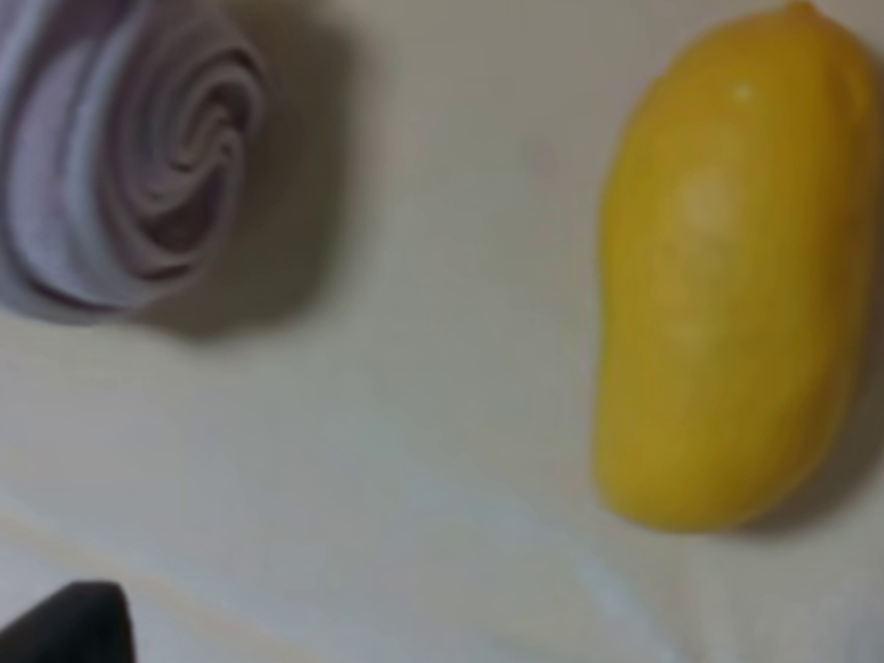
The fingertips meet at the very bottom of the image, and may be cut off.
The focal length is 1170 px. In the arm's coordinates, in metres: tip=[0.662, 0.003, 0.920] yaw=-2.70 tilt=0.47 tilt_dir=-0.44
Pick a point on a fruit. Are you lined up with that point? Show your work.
Fruit: pixel (741, 205)
Where the gripper would land: (736, 471)
Offset right in the picture: about 0.002 m
Offset up in the picture: about 0.056 m
Picture right, in the arm's axes = (cos(yaw), sin(yaw)) = (cos(-2.70), sin(-2.70)) = (-0.904, -0.427)
Picture up, in the arm's axes = (-sin(yaw), cos(yaw)) = (0.427, -0.904)
Move = offset right * picture right + offset up * picture up = 0.002 * (-0.904, -0.427) + 0.056 * (0.427, -0.904) = (0.022, -0.051) m
Target = tip + move = (0.662, 0.003) + (0.022, -0.051) = (0.684, -0.048) m
Distance to move = sqrt(0.022^2 + (-0.051)^2) = 0.056 m
Lined up (within 0.02 m)? 0.056 >= 0.02, so no
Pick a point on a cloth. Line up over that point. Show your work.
Cloth: pixel (95, 93)
Where the gripper would land: (736, 471)
Offset right in the picture: about -0.134 m
Offset up in the picture: about 0.080 m
Picture right, in the arm's axes = (cos(yaw), sin(yaw)) = (cos(-2.70), sin(-2.70)) = (-0.904, -0.427)
Picture up, in the arm's axes = (-sin(yaw), cos(yaw)) = (0.427, -0.904)
Move = offset right * picture right + offset up * picture up = -0.134 * (-0.904, -0.427) + 0.080 * (0.427, -0.904) = (0.155, -0.015) m
Target = tip + move = (0.662, 0.003) + (0.155, -0.015) = (0.817, -0.012) m
Distance to move = sqrt(0.155^2 + (-0.015)^2) = 0.156 m
Lined up to begin with (within 0.02 m)? 0.156 >= 0.02, so no
